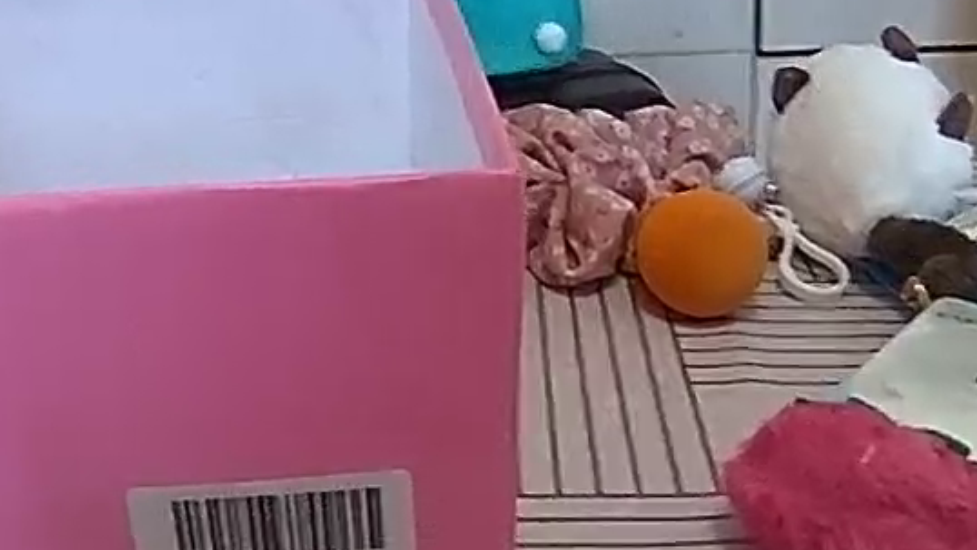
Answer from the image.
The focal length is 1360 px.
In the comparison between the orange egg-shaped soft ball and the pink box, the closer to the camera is the pink box.
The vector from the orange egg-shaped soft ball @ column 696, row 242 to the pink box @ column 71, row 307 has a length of 23.5 cm.
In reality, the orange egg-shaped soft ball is 4.3 cm wide.
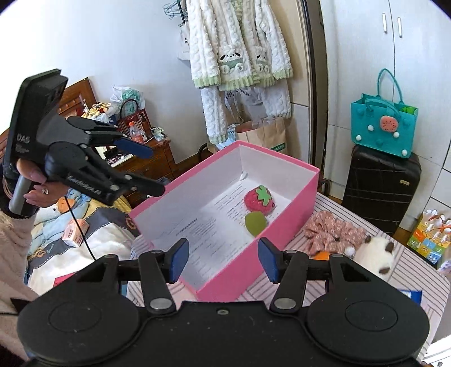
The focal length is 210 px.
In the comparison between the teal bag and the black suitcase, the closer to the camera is the teal bag.
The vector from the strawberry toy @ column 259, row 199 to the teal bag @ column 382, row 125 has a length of 66.0 cm.
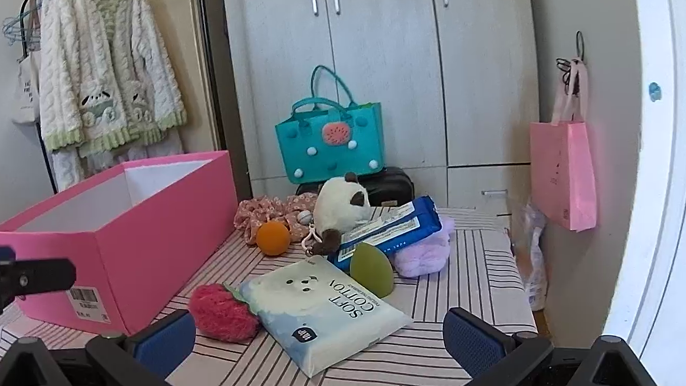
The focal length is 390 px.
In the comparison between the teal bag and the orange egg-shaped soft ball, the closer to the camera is the orange egg-shaped soft ball.
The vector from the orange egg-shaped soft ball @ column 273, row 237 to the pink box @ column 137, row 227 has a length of 16.3 cm.
